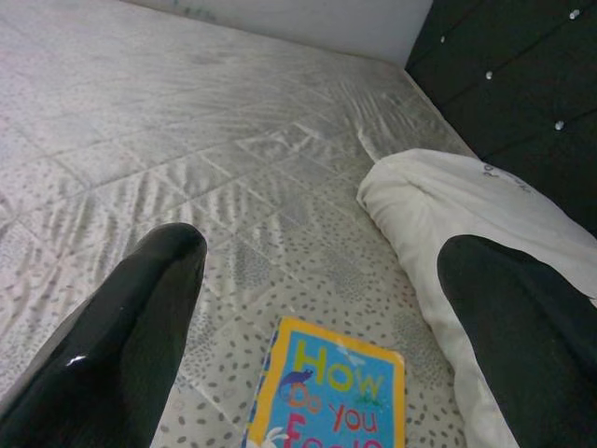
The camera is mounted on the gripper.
From where this photo was taken, how far away is the surface at 22,230? Approximately 48.8 cm.
Estimate the depth separation of the surface at 62,147 relative to the surface at 192,373. The surface at 62,147 sits 20.3 cm further back.
Judging from the image, how far is the surface at 423,366 from the surface at 22,230? About 56.1 cm apart.
Say how far the surface at 323,356 is from the surface at 7,27. approx 98.9 cm
Is the surface at 323,356 out past 86 cm from the camera? Write 1 for yes and 0 for no. 0
the depth at the surface at 423,366? Close to 50.7 cm.
